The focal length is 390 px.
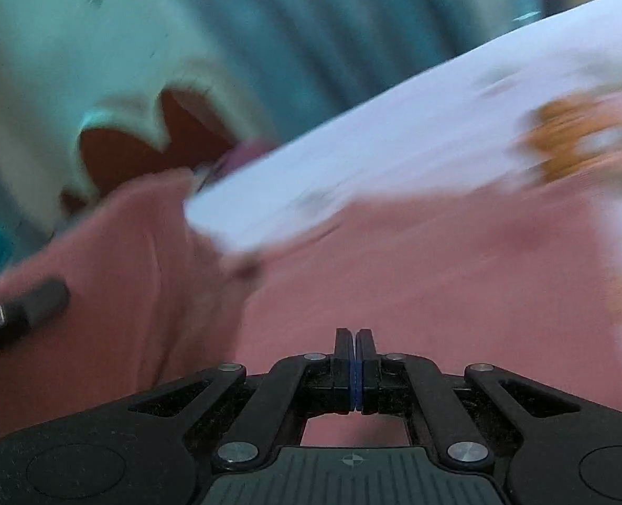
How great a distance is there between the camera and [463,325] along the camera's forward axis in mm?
197

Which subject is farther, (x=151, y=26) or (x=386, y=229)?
(x=151, y=26)

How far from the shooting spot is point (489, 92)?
13.16 inches

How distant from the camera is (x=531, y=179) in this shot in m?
0.240

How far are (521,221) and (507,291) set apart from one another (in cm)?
5.4

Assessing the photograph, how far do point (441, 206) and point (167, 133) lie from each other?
158.7cm

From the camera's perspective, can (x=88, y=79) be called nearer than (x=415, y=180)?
No

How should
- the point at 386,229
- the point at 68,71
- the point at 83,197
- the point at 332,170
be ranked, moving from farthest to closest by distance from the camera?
the point at 83,197, the point at 68,71, the point at 332,170, the point at 386,229

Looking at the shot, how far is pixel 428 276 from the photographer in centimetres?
23.6

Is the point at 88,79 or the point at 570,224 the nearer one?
the point at 570,224

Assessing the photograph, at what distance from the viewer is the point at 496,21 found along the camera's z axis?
101.1cm

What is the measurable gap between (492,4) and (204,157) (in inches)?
50.68

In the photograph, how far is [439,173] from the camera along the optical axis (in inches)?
12.00

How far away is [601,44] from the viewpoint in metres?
0.271

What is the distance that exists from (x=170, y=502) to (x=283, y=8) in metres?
1.354

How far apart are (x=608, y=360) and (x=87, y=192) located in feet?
7.671

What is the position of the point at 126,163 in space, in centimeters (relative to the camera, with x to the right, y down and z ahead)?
(-92.1, -42.8, 175.0)

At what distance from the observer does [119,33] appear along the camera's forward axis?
132.5cm

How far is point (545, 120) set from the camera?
0.266 m

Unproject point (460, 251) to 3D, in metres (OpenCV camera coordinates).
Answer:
(0.093, 0.000, 0.233)

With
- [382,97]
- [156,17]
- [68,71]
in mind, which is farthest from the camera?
[68,71]

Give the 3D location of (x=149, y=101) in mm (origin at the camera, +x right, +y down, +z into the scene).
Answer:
(-720, -649, 1520)

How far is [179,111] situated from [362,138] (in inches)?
52.21
